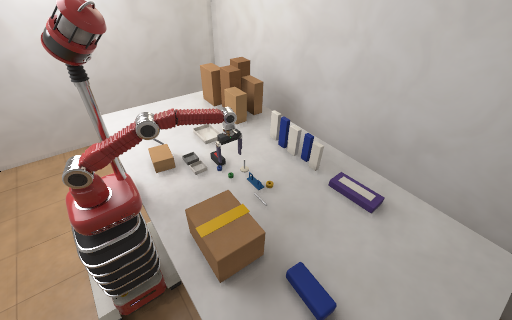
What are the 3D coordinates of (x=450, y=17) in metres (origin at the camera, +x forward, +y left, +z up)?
(1.318, -1.044, 0.765)

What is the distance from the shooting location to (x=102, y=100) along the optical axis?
290.6 centimetres

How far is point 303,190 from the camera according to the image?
5.016 ft

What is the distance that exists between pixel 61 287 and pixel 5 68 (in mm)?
2068

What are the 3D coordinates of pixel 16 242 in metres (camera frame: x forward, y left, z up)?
(2.006, 1.957, -0.674)

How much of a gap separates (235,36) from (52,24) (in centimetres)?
230.3

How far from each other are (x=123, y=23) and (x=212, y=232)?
2694mm

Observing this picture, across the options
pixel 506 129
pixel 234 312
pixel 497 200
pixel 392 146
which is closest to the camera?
pixel 234 312

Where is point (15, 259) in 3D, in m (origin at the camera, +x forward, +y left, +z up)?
(1.893, 1.854, -0.767)

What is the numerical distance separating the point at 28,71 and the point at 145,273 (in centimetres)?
236.1

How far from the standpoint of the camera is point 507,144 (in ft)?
4.320

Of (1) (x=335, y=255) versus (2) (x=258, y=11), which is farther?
(2) (x=258, y=11)

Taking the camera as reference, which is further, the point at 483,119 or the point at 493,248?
the point at 483,119

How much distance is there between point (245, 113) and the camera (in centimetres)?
213.0

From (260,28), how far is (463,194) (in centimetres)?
224.2

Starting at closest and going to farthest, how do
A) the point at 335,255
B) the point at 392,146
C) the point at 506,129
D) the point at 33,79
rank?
the point at 335,255
the point at 506,129
the point at 392,146
the point at 33,79

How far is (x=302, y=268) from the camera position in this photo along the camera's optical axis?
107.0 centimetres

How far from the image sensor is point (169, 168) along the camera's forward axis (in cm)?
164.1

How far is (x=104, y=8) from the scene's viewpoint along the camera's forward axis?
8.173ft

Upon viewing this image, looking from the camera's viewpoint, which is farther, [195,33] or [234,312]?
[195,33]

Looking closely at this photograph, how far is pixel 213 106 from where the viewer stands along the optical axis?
2.396m

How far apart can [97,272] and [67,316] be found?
0.634m

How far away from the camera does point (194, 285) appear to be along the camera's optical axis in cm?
105.9
